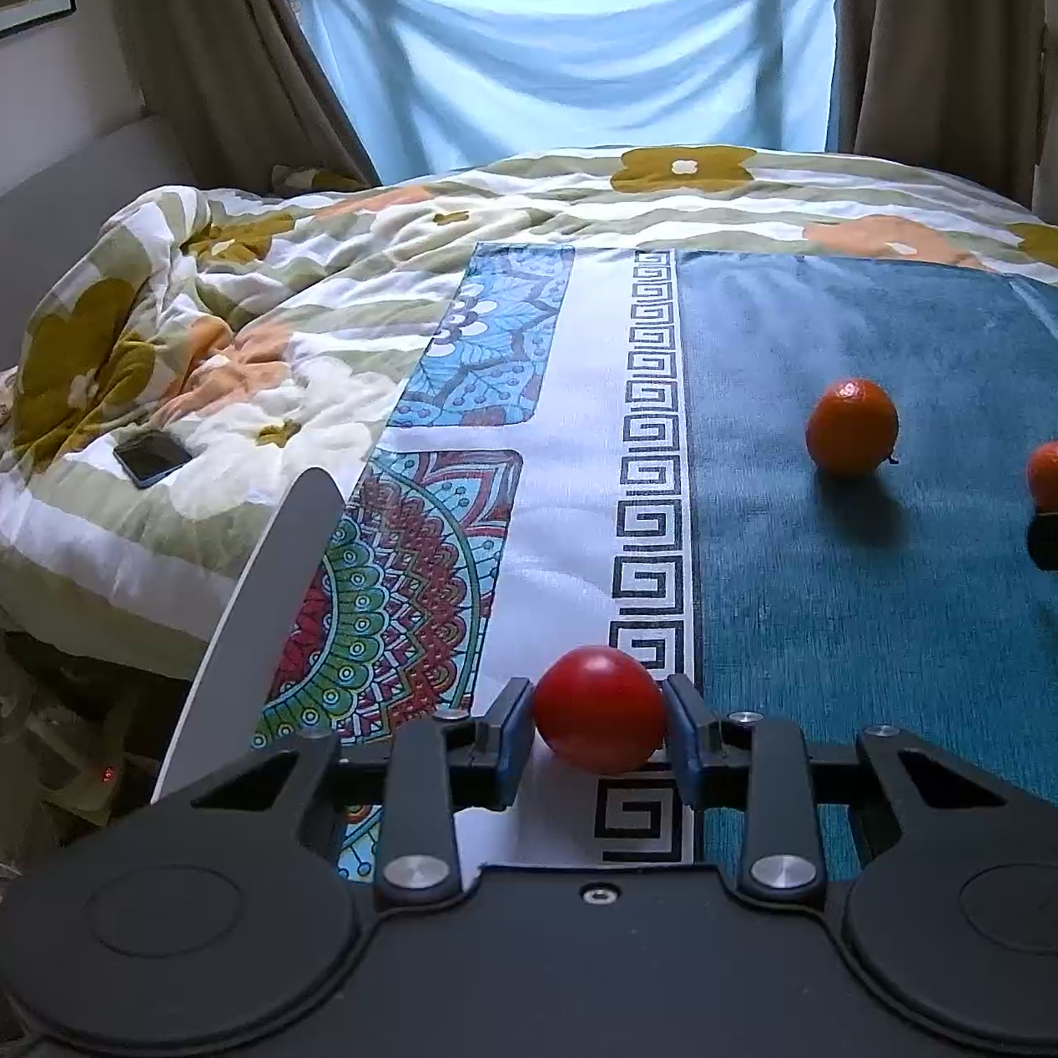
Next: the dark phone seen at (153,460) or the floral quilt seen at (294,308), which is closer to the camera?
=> dark phone
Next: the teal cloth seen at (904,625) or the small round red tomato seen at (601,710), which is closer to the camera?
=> small round red tomato
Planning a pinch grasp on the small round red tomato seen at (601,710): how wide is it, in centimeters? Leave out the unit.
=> 3.1
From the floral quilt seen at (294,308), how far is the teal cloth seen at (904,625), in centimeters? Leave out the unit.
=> 91.4
